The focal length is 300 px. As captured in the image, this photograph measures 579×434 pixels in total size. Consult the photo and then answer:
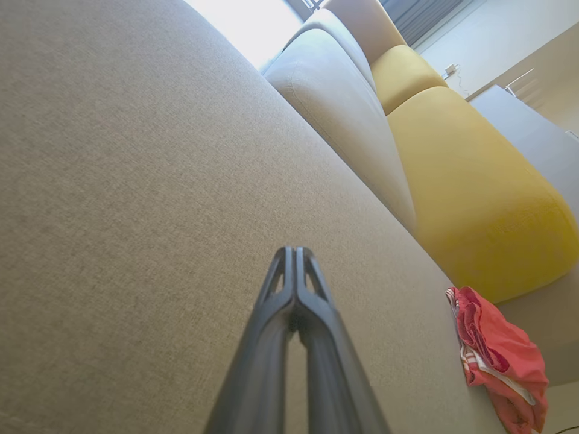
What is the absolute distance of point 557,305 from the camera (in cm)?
76.4

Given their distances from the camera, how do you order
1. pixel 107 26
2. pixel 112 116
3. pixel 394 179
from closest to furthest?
pixel 112 116 < pixel 107 26 < pixel 394 179

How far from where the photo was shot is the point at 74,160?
0.164m

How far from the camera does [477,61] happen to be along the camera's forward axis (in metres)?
2.008

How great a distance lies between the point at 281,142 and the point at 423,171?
0.900m

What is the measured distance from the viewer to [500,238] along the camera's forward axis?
0.757 meters

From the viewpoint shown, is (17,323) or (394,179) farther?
(394,179)

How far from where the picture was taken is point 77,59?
20.2 centimetres

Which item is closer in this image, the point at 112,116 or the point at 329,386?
the point at 329,386

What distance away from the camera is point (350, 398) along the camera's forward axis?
0.054 meters

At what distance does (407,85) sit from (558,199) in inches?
49.93

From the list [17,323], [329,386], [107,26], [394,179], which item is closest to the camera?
[329,386]

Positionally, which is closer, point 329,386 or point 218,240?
point 329,386

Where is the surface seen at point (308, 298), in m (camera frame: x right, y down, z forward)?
(0.005, 0.022, 0.079)

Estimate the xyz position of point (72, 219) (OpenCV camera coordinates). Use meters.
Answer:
(-0.110, 0.001, 0.149)

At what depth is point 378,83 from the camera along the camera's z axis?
84.35 inches

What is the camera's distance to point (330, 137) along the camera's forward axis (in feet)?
2.236

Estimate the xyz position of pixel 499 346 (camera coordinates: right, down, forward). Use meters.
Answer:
(0.314, 0.193, 0.420)

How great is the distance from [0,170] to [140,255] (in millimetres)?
75

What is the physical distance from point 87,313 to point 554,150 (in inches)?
58.20

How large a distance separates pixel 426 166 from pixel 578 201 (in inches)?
18.54

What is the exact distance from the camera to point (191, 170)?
8.62 inches

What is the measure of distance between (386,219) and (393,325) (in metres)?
0.208
